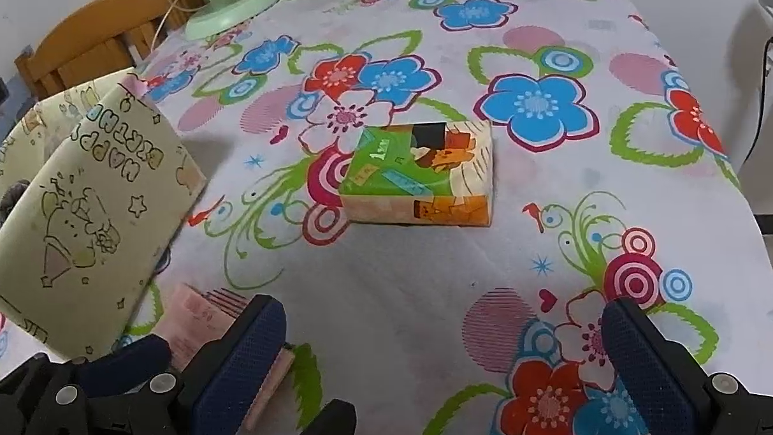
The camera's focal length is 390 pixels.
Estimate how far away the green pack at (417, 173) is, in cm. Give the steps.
Physical size ≈ 7.1 cm
Edge pixels: (345, 173), (492, 173)
Size in pixels = 492 − 345 = 147 px
Distance from the camera = focal length × physical size ÷ size in pixels = 390 × 7.1 ÷ 147 = 18.8 cm
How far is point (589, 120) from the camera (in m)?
0.233
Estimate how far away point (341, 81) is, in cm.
29.9
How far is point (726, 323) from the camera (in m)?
0.133
